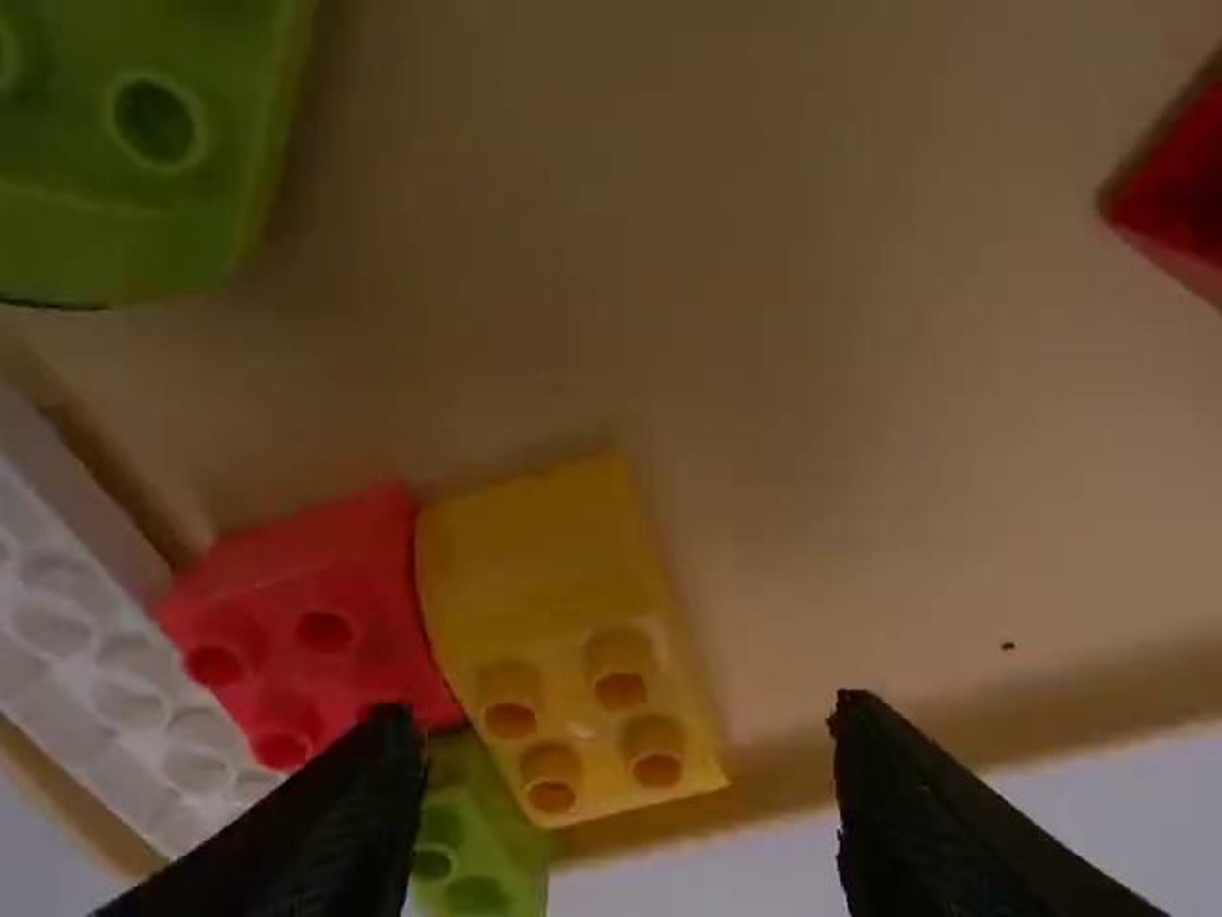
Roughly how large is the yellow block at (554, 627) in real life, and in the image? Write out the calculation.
Real span ≈ 5.4 cm
Opposite edges: (510, 482), (612, 813)
Apparent span = √((612 - 510)² + (813 - 482)²) = 346 px
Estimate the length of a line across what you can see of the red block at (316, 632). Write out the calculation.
Real span ≈ 3.3 cm
Opposite edges: (185, 667), (416, 607)
Apparent span = √((416 - 185)² + (667 - 607)²) = 239 px
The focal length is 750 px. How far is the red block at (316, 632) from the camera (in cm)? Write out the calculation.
Distance = focal length · real span / apparent span = 750 · 3.3 / 239 = 10.4 cm
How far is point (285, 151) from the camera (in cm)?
9.0
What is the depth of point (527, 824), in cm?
11.6
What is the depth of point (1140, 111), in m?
0.091
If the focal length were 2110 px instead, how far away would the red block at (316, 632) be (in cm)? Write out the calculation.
Distance = focal length · real span / apparent span = 2110 · 3.3 / 239 = 29.1 cm
